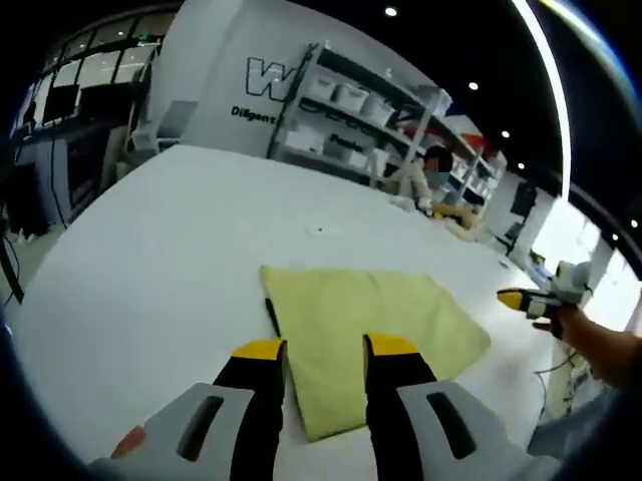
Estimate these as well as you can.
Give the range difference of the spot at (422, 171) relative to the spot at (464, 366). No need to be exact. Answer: about 117 centimetres
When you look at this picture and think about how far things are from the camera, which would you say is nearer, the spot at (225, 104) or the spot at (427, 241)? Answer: the spot at (427, 241)
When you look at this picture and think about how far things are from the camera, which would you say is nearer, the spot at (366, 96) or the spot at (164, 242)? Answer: the spot at (164, 242)
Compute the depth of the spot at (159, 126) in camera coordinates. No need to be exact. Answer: about 132 centimetres
